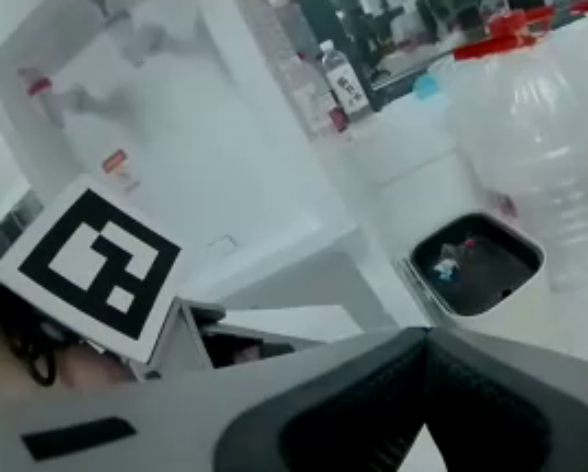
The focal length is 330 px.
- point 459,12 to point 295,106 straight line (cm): 97.2
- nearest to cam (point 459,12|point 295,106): point 295,106
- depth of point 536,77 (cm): 33.6
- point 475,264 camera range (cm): 54.4
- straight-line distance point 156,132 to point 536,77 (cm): 48.1
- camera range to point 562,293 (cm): 48.9
